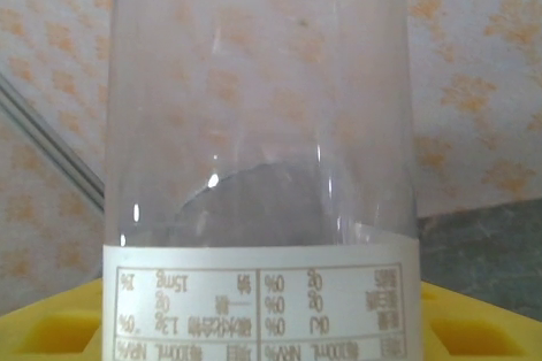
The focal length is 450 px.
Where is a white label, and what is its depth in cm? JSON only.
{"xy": [312, 324], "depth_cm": 5.0}
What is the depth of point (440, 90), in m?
0.50
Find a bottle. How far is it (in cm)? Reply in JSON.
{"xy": [262, 278], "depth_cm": 5.2}
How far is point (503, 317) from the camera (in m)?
0.07
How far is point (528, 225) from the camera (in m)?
0.51
